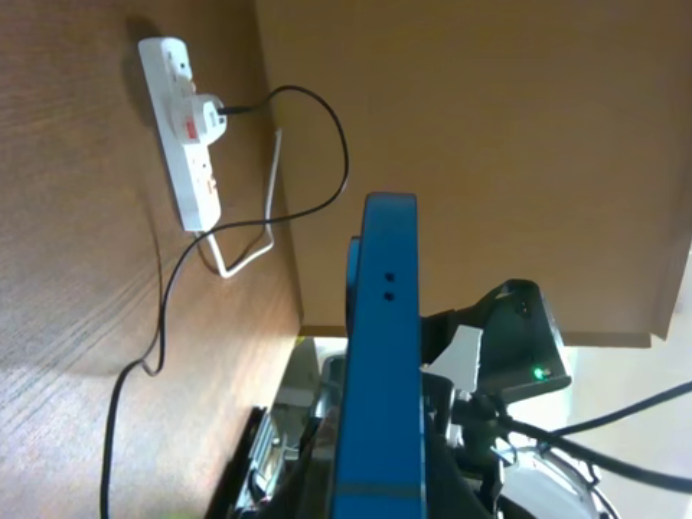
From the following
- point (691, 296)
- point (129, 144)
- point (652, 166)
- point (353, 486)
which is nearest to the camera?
point (353, 486)

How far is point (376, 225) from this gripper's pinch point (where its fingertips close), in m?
0.043

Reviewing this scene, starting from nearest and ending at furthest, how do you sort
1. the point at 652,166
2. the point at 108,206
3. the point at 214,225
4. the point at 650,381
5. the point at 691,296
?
the point at 108,206
the point at 214,225
the point at 652,166
the point at 691,296
the point at 650,381

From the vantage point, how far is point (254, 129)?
0.807 m

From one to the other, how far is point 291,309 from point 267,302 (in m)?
0.160

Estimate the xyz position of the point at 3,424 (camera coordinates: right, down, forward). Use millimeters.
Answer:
(-223, 108, 325)

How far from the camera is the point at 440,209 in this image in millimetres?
902

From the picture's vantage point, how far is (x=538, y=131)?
0.798 metres

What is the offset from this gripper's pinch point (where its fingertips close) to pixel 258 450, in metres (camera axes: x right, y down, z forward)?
(-0.137, 0.252, 0.618)

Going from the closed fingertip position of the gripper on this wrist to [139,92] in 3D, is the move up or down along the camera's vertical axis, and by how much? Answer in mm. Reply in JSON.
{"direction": "up", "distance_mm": 200}

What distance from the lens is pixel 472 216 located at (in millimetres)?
892

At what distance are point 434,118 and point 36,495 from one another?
0.745m

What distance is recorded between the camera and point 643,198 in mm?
801

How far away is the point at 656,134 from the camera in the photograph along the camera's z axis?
0.752 metres

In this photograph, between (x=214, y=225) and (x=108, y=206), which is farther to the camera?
(x=214, y=225)

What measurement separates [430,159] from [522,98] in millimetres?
191

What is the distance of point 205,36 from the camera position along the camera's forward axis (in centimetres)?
63.4

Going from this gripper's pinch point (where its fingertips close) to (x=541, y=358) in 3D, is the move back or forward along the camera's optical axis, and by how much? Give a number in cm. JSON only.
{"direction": "forward", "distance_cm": 16.3}

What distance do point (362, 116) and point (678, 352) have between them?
2.496 metres

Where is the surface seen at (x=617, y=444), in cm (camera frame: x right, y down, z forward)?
(169.3, 115.6, 275.4)

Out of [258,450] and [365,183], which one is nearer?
[258,450]

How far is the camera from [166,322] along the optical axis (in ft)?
1.715

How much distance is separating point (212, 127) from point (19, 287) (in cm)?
25.1

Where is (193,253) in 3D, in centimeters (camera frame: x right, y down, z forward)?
(-18.4, -0.8, 58.9)

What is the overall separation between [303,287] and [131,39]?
0.663 metres

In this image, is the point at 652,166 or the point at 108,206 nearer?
the point at 108,206

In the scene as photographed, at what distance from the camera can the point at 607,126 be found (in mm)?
766
